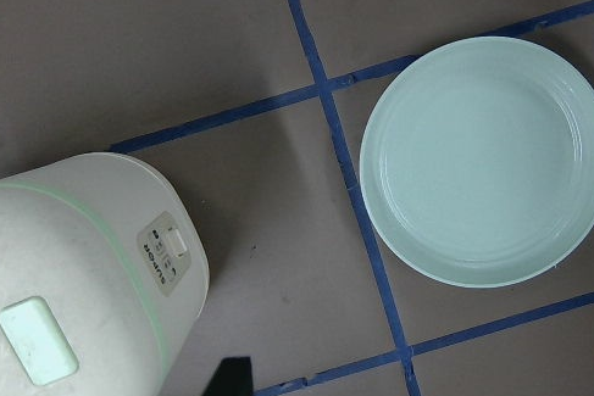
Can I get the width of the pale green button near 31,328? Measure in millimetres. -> about 25 mm
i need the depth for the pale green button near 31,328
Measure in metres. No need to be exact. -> about 0.28 m
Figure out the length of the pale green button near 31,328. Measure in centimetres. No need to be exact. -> about 4 cm
